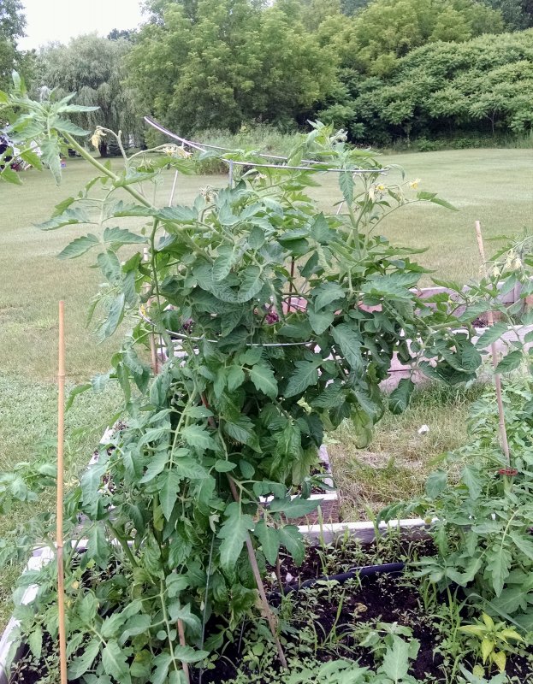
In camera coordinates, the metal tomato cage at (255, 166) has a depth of 62.3 in.
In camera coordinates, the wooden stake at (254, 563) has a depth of 66.5 in.
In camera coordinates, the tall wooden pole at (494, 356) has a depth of 75.1 in.
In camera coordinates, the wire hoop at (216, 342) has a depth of 61.4 in.
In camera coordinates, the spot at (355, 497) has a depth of 94.3 in.
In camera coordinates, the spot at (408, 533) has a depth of 83.2 in.
